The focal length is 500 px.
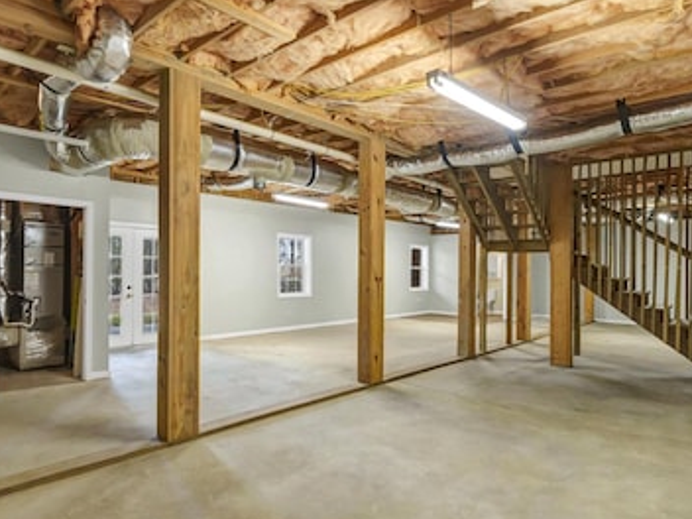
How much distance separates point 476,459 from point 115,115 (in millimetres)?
3939

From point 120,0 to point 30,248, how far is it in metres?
3.97

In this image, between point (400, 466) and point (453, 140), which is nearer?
point (400, 466)

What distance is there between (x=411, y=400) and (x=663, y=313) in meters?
3.29

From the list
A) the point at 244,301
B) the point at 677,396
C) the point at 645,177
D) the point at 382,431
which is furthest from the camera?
the point at 244,301

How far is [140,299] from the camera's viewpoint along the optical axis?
280 inches

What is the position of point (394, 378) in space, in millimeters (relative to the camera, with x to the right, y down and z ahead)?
(476, 1225, 5148)

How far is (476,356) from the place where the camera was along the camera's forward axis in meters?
6.51

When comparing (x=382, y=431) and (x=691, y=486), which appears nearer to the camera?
(x=691, y=486)

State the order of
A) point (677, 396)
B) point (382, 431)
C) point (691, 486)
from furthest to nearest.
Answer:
1. point (677, 396)
2. point (382, 431)
3. point (691, 486)

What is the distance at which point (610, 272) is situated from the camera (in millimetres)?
6152

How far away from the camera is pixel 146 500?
2453mm

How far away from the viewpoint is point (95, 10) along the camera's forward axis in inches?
104

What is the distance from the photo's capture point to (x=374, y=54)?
337 cm

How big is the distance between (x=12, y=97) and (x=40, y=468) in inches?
119

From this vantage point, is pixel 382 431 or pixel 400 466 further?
pixel 382 431

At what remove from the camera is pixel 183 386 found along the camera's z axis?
3.25m

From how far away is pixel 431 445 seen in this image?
3.33 meters

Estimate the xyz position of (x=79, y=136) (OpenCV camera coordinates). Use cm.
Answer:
(-234, -107, 421)

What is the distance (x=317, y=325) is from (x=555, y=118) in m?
6.16

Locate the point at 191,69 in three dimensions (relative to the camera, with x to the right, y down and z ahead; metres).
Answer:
(-1.07, -1.30, 3.34)

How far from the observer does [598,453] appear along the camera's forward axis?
3.26 metres

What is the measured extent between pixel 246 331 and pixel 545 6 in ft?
22.4
